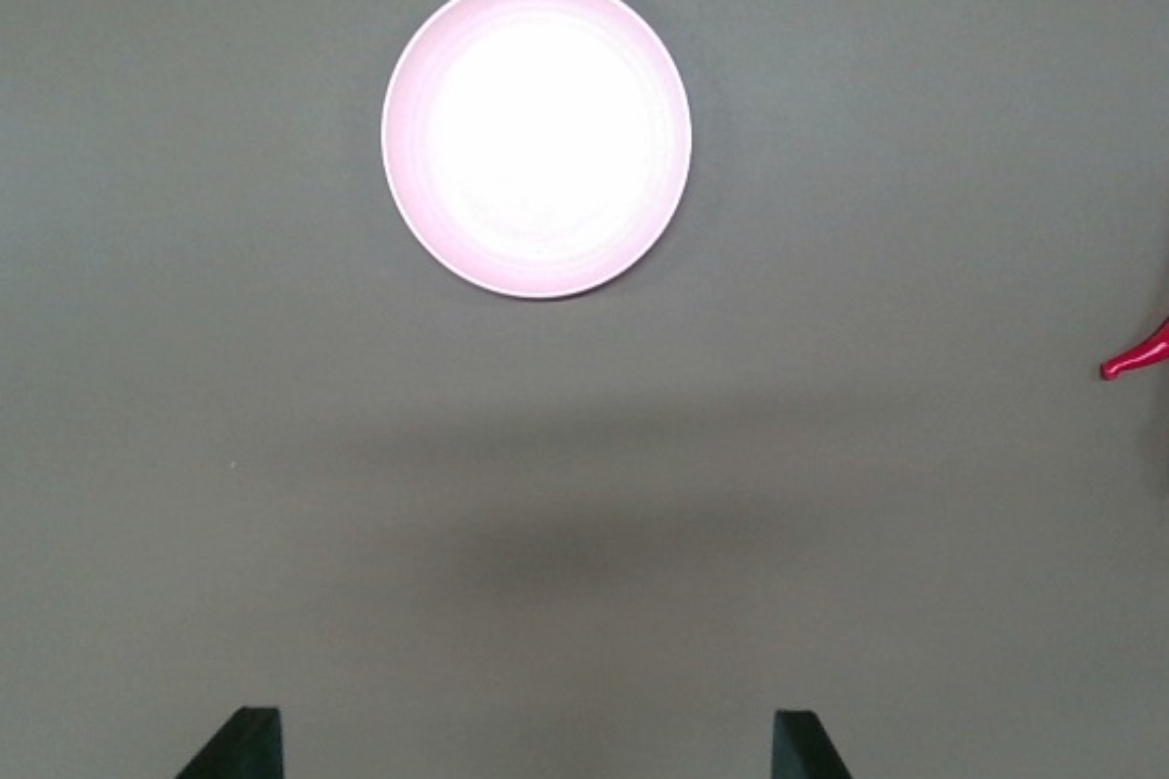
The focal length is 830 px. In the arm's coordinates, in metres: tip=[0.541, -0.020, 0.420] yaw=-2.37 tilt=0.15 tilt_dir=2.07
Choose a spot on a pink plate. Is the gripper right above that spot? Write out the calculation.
Pink plate: pixel (536, 120)
Going straight down, the gripper lands at: (592, 360)
Error right in the picture ≈ -0.033 m
Error up in the picture ≈ 0.158 m
Picture right, in the arm's axes = (cos(yaw), sin(yaw)) = (cos(-2.37), sin(-2.37)) = (-0.717, -0.697)
Picture up, in the arm's axes = (-sin(yaw), cos(yaw)) = (0.697, -0.717)
Move = error right · picture right + error up · picture up = -0.033 · (-0.717, -0.697) + 0.158 · (0.697, -0.717) = (0.134, -0.090) m
Goal = tip + move = (0.541, -0.020) + (0.134, -0.090) = (0.675, -0.110) m
Distance to move = √(0.134² + (-0.090)²) = 0.161 m
Lined up (within 0.02 m)? 0.161 ≥ 0.02, so no
